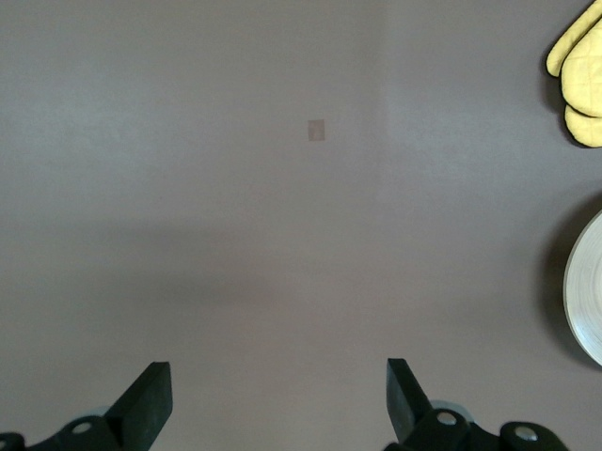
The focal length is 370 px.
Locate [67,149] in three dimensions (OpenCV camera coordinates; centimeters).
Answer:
(-34.9, -11.8, 53.2)

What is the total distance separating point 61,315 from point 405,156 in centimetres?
58.3

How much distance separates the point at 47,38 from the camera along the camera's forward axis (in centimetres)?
51.0

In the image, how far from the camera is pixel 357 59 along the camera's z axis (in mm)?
506

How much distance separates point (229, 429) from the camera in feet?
1.946

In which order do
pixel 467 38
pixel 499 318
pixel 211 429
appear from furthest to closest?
pixel 211 429 → pixel 499 318 → pixel 467 38

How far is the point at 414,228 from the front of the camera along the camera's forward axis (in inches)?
21.19

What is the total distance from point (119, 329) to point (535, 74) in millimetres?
722

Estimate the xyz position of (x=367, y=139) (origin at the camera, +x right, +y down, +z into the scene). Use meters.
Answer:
(0.091, -0.129, 0.521)

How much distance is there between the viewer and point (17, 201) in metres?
0.545

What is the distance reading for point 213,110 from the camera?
52.0 cm

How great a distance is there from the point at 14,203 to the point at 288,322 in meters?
0.452

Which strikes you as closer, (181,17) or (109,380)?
(181,17)

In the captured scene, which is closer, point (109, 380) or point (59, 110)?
point (59, 110)

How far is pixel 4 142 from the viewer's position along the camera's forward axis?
53.2 cm

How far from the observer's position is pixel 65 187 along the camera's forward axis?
54.1 cm

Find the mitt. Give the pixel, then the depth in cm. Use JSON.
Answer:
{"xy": [578, 81], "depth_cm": 47.1}

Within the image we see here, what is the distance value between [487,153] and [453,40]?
0.163m
